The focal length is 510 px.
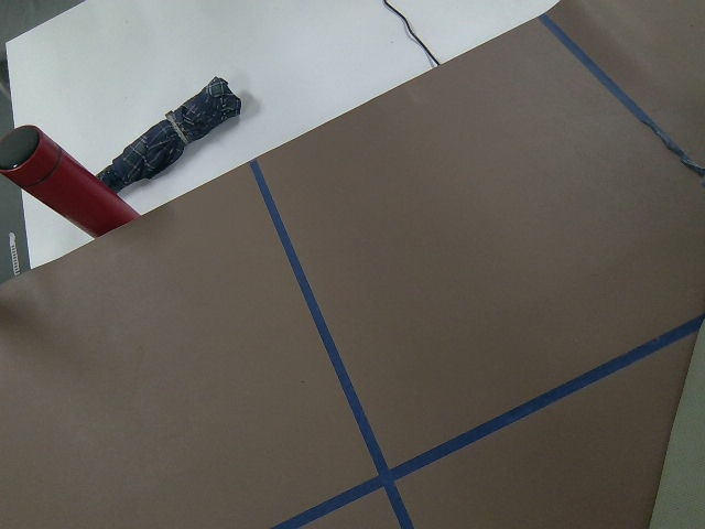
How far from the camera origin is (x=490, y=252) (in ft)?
1.693

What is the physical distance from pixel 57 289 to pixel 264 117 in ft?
1.261

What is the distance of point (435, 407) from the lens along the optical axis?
0.465 m

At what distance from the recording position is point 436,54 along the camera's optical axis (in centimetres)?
77.8

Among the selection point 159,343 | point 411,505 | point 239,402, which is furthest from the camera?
point 159,343

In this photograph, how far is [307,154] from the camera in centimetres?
61.9

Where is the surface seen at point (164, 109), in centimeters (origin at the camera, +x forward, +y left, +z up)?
(85.2, 31.4, 26.3)

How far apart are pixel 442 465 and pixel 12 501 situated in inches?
17.03

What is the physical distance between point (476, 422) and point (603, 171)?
0.946ft

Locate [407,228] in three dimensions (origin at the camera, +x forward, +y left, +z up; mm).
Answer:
(548, -58, 42)

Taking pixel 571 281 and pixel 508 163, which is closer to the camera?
pixel 571 281

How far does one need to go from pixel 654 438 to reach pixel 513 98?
0.379m

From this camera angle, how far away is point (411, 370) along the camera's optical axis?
484 mm

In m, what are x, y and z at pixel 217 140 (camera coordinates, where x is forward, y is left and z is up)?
(0.798, 0.211, 0.198)

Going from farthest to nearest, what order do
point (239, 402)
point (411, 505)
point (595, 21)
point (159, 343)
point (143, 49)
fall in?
1. point (143, 49)
2. point (595, 21)
3. point (159, 343)
4. point (239, 402)
5. point (411, 505)

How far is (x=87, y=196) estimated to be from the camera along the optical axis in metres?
0.623

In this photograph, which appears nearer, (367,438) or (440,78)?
(367,438)

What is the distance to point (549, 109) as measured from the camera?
57.1 cm

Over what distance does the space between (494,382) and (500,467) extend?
0.235ft

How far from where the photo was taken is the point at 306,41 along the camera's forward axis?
2.791 feet

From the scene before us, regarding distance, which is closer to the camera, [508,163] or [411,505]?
[411,505]

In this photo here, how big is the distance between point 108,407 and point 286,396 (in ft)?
0.643

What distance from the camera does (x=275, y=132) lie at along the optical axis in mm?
778
